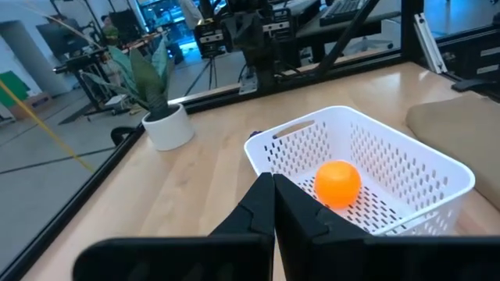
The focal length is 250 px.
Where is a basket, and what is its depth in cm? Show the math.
Pixel: (417, 183)
Endpoints: (275, 127), (456, 218)
Size in the image = √((456 − 275)² + (218 − 127)²) = 203 px
Physical size ≈ 20.4 cm
Depth = focal length × physical size / size in the image = 250 × 20.4 / 203 = 25.1 cm
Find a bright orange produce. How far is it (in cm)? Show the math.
Pixel: (337, 183)
Endpoints: (338, 161), (338, 208)
Size in the image = 208 − 161 = 47 px
Physical size ≈ 5.3 cm
Depth = focal length × physical size / size in the image = 250 × 5.3 / 47 = 28.2 cm
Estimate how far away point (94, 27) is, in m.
3.70
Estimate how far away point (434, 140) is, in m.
0.33
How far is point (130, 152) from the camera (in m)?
0.60
